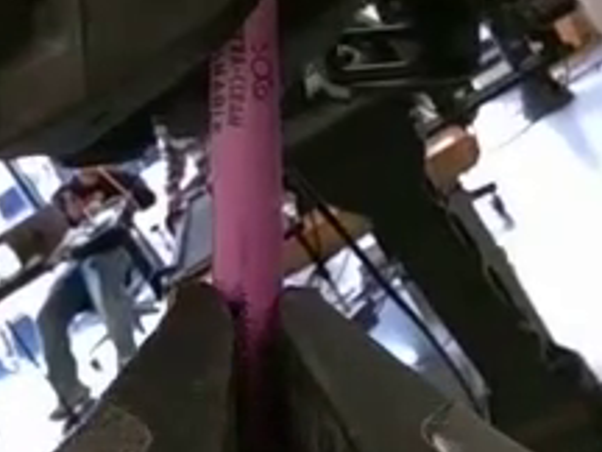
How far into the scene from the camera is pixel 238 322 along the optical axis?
0.321ft

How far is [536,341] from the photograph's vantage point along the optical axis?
59.5 cm

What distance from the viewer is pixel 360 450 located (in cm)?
7.0

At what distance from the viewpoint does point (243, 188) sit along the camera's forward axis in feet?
0.338

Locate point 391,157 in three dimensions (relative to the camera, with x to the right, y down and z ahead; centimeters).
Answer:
(5.0, -4.0, 53.7)

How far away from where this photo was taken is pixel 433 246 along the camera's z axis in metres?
0.560

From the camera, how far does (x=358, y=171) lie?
0.540 metres

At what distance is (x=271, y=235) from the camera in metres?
0.103

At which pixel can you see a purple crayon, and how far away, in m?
[252, 196], 0.103 m

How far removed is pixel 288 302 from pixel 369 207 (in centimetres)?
44.9

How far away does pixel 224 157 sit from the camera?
0.104 meters

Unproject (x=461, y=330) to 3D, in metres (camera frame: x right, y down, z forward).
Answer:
(0.096, 0.064, 0.583)

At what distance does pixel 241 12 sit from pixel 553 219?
367.7 cm
